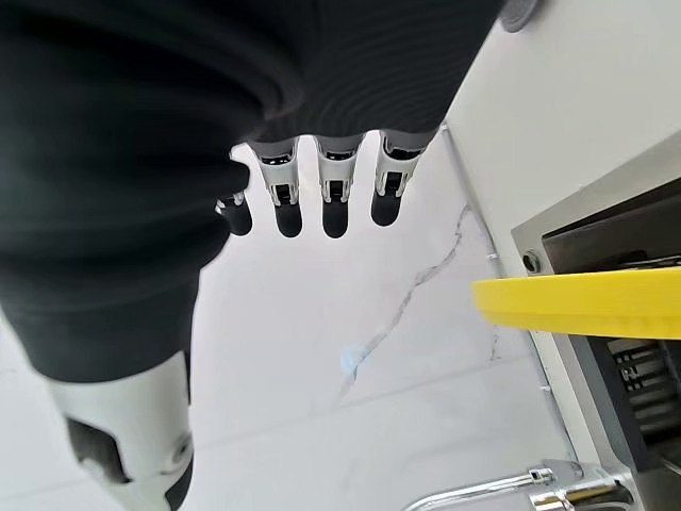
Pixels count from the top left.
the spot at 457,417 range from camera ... 52.2 centimeters
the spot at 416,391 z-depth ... 53.4 centimeters
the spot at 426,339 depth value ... 53.2 centimeters
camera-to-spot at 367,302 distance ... 55.6 centimeters
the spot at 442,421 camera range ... 52.6 centimeters
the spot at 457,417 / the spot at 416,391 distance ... 7.1 centimeters
